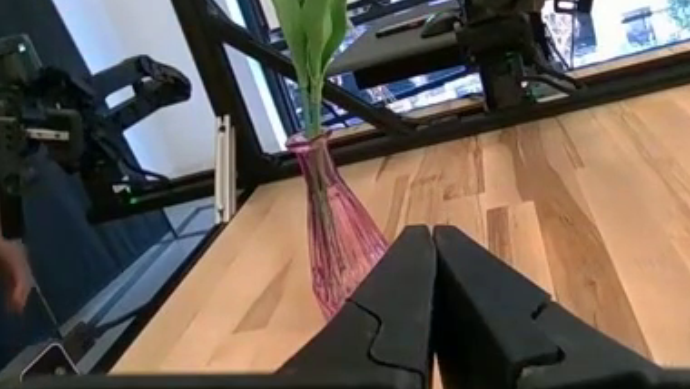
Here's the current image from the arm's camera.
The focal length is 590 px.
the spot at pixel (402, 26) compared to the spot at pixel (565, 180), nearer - The spot at pixel (565, 180)
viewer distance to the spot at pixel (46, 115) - 75 cm
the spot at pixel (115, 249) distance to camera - 285 cm
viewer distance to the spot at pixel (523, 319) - 7 cm
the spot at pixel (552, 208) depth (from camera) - 51 cm
